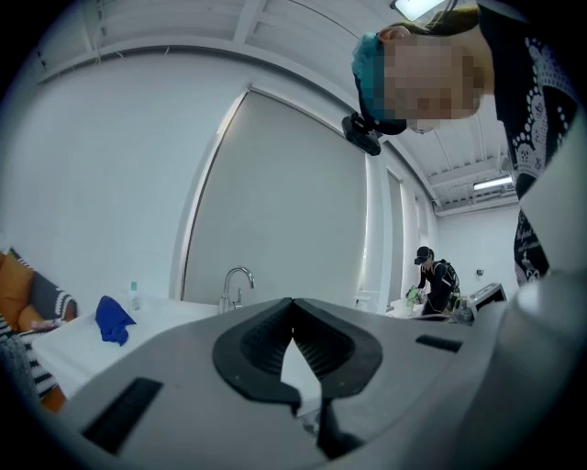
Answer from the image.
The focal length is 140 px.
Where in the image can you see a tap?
(227, 283)
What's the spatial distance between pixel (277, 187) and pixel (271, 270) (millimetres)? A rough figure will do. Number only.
588
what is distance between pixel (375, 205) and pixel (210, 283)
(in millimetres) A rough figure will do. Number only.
1719
